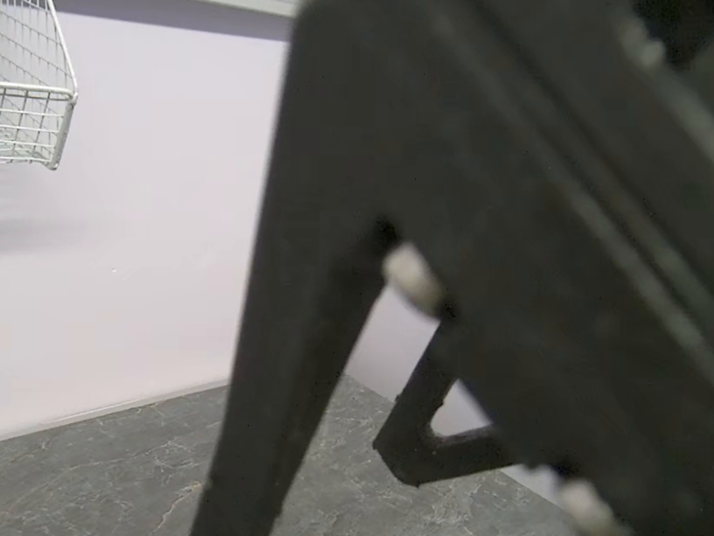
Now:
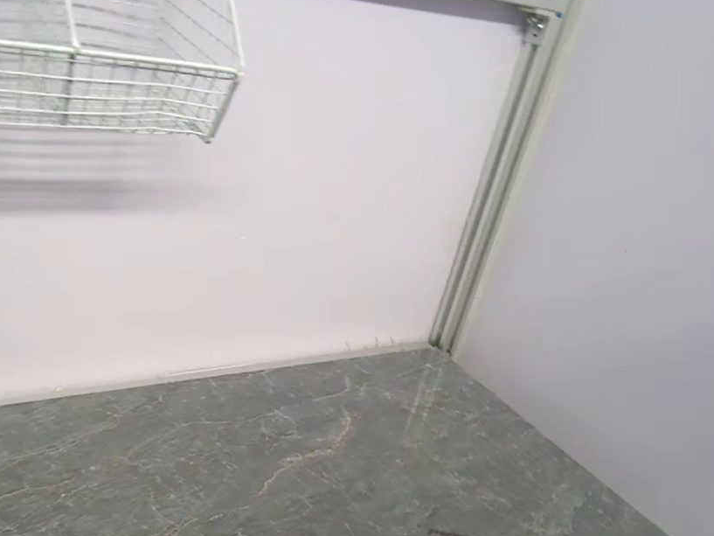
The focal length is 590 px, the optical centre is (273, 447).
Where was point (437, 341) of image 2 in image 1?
hidden
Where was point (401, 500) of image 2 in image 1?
[305, 512]
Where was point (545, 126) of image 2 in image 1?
hidden
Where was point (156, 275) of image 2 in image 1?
[25, 317]
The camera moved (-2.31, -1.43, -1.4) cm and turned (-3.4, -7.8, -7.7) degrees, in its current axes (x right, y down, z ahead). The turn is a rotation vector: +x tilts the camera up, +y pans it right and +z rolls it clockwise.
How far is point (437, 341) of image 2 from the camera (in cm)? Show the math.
Same point in image 1: hidden, so can't triangulate
Estimated depth ≈ 86.6 cm
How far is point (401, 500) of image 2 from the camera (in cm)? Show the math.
Same point in image 1: (305, 512)
Lens distortion: small
Corrected for the turn = (305, 512) rotated by (3.4, 7.8, 7.7) degrees = (379, 487)
Shift in x = 379 - 401 = -22 px
Pixels from centre = 379 - 273 = 106 px
Depth = (focal length * move right - pixels from centre * move ahead) / shift = (590 * (-2.31) - 106 * (-1.4)) / (-22) = (-1362.9 - (-148.4)) / (-22) = -1214.5 / (-22) = 55.2 cm
